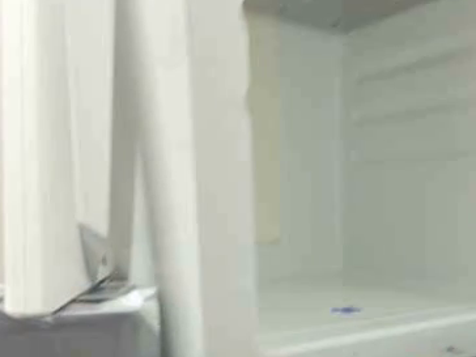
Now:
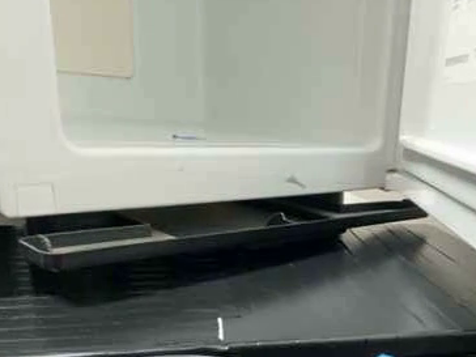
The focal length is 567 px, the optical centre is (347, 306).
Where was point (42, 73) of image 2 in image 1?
[246, 290]
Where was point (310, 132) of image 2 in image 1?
[452, 287]
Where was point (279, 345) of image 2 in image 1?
out of view
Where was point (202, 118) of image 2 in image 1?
[339, 269]
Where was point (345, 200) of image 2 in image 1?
out of view
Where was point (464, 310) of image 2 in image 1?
out of view
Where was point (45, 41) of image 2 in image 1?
[250, 262]
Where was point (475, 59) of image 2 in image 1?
out of view
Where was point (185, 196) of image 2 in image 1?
out of view
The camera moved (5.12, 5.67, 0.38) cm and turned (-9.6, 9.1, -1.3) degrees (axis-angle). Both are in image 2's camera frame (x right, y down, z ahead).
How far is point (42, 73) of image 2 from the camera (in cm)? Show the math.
Match in image 1: (246, 290)
Lens distortion: too large to triangulate
Estimated depth ≈ 29.6 cm
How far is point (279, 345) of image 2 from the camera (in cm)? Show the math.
Match in image 1: out of view, so can't triangulate
Estimated depth ≈ 26.7 cm
